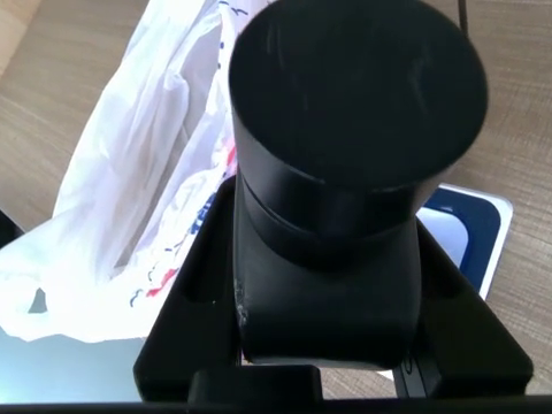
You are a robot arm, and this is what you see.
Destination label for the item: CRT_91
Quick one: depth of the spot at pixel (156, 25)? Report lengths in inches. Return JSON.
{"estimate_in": 14.2}

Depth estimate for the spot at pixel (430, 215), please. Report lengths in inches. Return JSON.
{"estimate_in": 9.1}

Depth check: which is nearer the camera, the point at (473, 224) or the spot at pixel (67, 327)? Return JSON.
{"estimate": "point at (473, 224)"}

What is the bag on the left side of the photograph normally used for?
It is normally used for carrying or storing items such as shopping.

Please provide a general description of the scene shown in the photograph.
A large black object with a rounded, cylindrical top fills the centre of the view. A crumpled white plastic bag with red and blue printing lies to the left, and part of a dark blue and white object is visible to the right. The surface beneath has a brownish, wood-grain appearance.

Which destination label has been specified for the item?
The specified destination label is CRT_91.

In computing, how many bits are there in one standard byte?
Eight bits.

